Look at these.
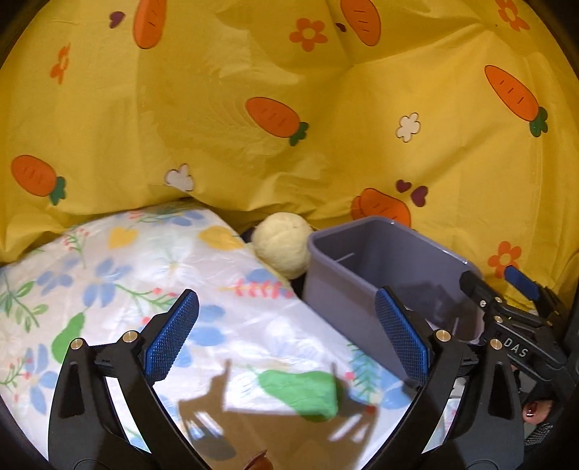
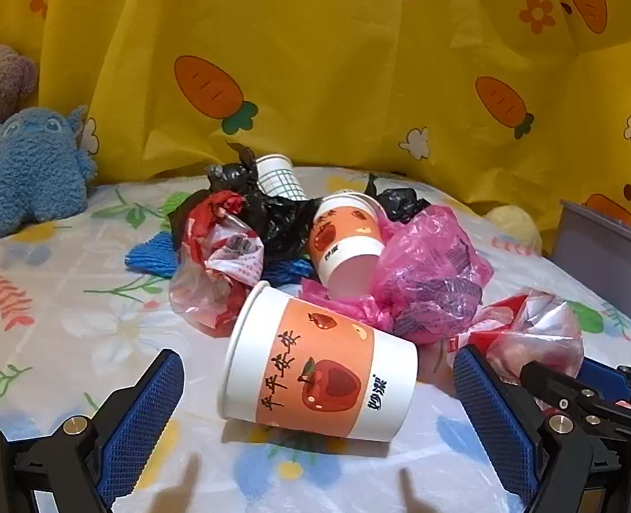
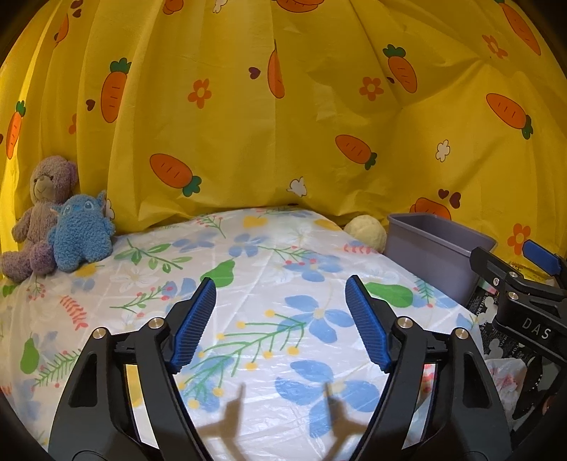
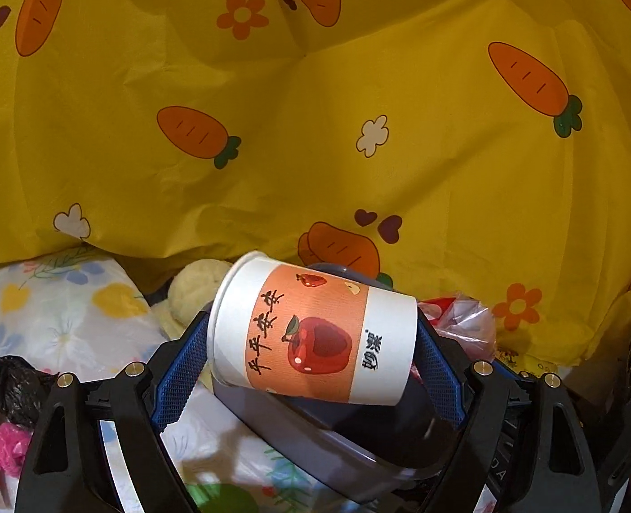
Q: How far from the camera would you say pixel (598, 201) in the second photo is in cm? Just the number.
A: 53.4
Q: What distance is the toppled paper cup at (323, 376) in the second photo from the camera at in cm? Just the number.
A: 13.8
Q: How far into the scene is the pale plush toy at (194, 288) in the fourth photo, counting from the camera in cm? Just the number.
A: 37.1
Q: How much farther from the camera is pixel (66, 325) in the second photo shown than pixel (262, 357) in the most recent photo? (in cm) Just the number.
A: 11.3
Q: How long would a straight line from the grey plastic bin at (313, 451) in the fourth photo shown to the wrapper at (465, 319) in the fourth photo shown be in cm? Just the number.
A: 13.9
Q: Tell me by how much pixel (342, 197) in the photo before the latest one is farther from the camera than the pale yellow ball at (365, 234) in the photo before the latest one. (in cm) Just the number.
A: 12.7
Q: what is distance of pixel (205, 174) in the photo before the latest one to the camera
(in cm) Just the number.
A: 55.5
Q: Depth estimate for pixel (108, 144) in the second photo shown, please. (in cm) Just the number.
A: 42.2
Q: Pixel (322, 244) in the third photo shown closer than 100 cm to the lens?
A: yep
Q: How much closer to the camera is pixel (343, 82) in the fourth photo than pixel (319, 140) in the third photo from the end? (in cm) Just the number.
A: 16.1
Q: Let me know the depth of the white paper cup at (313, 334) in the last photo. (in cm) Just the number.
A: 9.5
